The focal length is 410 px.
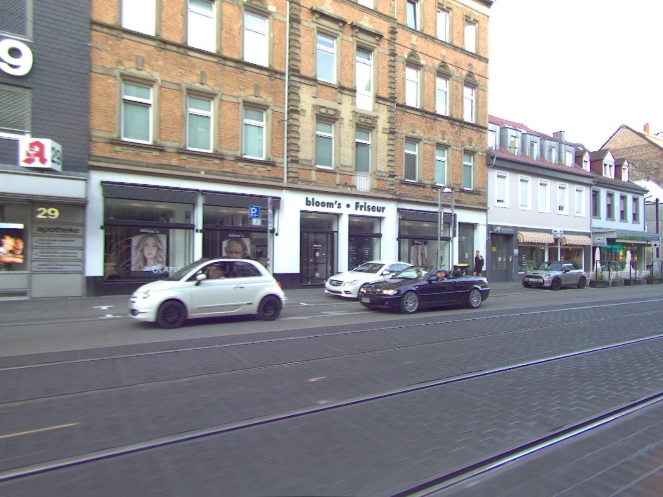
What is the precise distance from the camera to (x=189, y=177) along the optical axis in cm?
1530

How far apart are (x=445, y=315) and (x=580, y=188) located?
27.9 metres

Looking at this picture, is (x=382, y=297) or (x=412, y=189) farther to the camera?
(x=412, y=189)

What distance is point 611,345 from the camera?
22.2 ft

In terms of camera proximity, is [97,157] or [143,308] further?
[97,157]

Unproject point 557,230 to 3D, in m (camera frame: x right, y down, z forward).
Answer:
(15.58, -1.22, 28.99)

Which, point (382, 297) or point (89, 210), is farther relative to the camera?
point (89, 210)

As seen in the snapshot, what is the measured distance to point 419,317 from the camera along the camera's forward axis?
9478 mm

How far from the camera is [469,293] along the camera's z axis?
12.7 meters

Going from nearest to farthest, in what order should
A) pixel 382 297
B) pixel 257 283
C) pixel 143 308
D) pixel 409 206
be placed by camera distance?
pixel 143 308 → pixel 257 283 → pixel 382 297 → pixel 409 206

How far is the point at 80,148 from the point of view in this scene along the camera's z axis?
1320 cm

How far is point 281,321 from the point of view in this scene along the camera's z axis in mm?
9371

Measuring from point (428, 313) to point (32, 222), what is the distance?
12.4m

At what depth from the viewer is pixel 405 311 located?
11.0 meters

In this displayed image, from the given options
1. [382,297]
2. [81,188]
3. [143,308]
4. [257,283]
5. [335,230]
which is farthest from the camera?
[335,230]

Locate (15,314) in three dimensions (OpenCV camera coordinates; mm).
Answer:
(-7844, 1576, 9741)

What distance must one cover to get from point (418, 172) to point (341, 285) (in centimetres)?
1017

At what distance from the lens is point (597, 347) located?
257 inches

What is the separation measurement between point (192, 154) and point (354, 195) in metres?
7.61

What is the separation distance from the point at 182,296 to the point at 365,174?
13.3 metres

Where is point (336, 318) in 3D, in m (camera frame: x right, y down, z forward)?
(0.12, 1.59, 9.71)

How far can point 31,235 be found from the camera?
41.1 feet

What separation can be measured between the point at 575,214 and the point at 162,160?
29.4 meters
